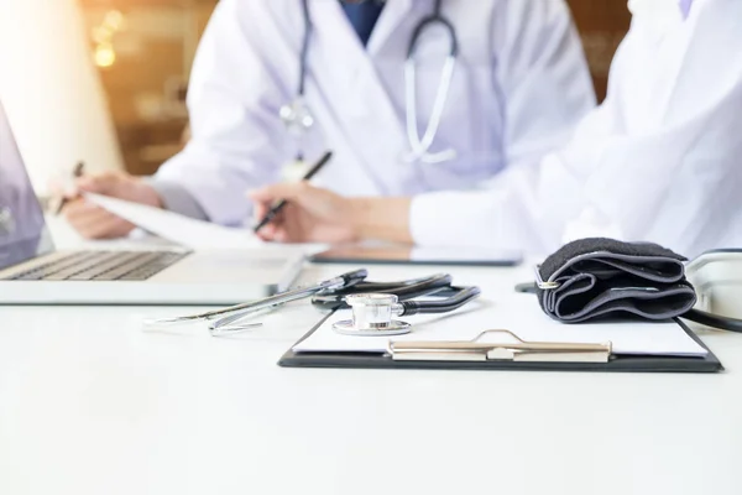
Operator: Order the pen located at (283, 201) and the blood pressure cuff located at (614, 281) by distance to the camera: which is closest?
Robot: The blood pressure cuff is the nearer one.
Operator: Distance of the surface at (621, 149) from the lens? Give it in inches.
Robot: 40 inches or so.
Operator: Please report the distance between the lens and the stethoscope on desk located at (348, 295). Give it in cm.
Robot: 88 centimetres.
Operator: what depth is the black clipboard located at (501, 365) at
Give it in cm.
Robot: 74 centimetres.
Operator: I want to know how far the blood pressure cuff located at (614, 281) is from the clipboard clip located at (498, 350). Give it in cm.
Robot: Close to 12 centimetres.
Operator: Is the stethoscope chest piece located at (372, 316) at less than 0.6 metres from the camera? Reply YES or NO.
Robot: NO.
